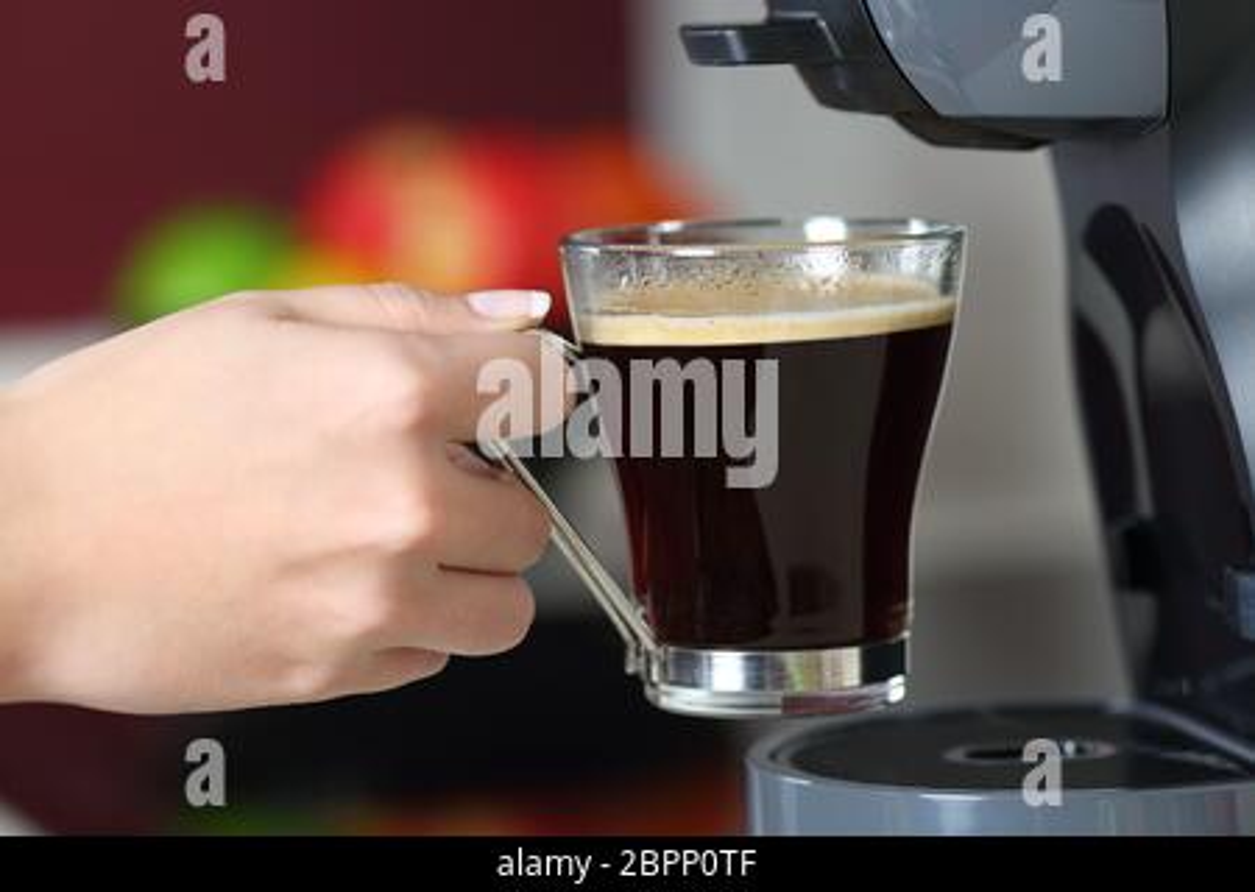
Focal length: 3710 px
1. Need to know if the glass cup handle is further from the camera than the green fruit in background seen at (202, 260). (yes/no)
no
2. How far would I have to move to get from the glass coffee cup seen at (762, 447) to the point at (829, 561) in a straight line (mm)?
26
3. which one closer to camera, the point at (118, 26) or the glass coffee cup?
glass coffee cup
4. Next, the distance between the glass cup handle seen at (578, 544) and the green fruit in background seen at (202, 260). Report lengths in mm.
562
